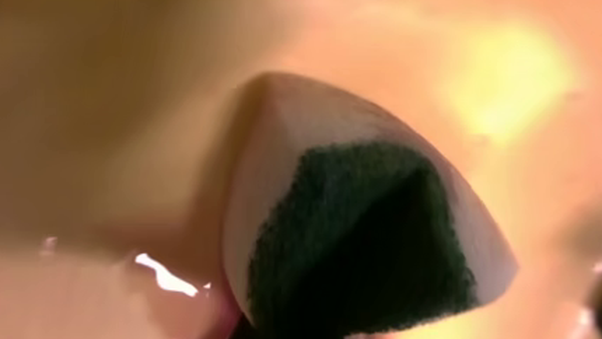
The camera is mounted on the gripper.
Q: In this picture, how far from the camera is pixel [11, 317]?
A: Approximately 9.1 centimetres.
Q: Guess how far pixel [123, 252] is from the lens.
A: Approximately 9.2 centimetres.
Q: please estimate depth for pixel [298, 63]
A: Approximately 8.6 centimetres.
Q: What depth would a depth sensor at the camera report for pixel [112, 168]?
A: Approximately 8.5 centimetres.
